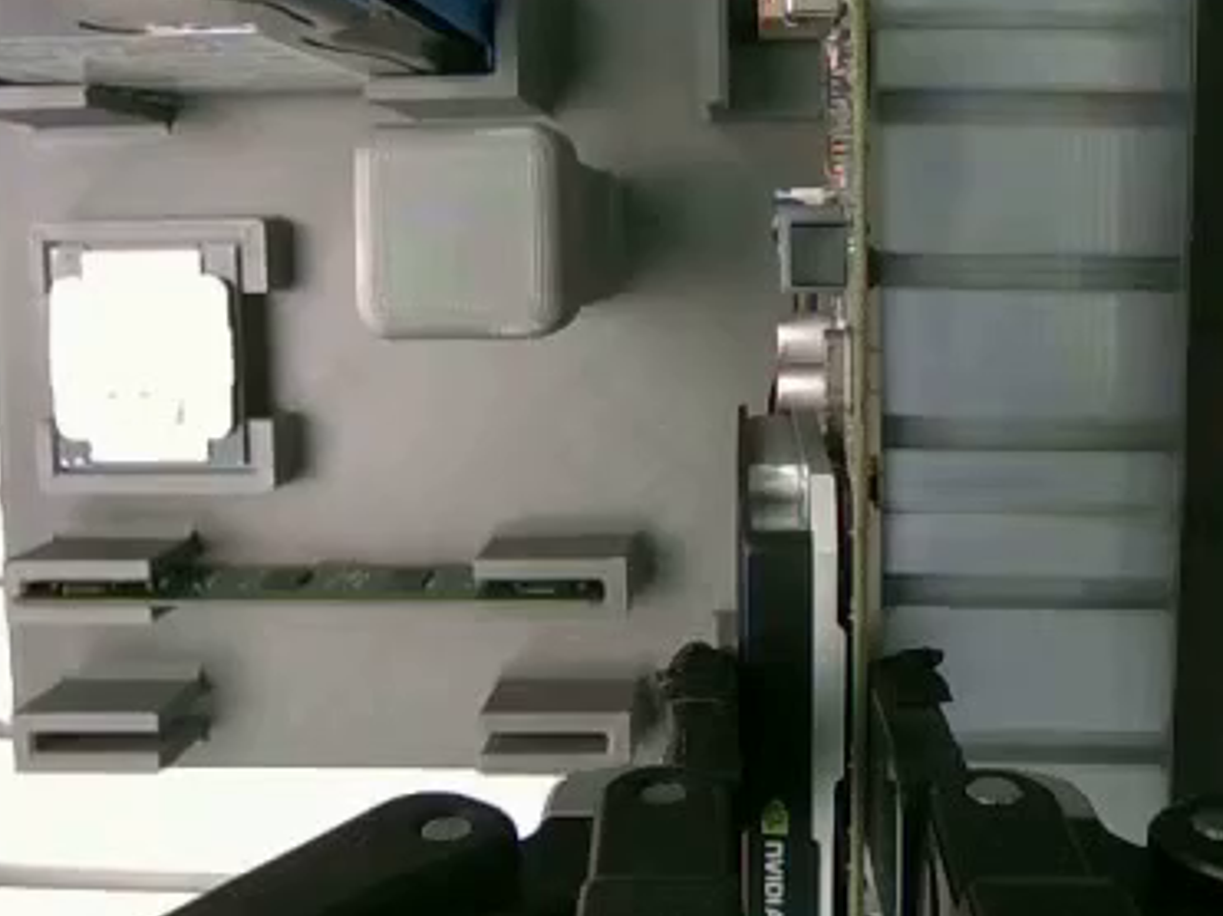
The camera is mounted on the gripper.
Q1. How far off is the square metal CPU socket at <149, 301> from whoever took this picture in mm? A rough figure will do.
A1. 305 mm

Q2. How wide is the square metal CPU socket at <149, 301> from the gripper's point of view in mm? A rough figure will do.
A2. 48 mm

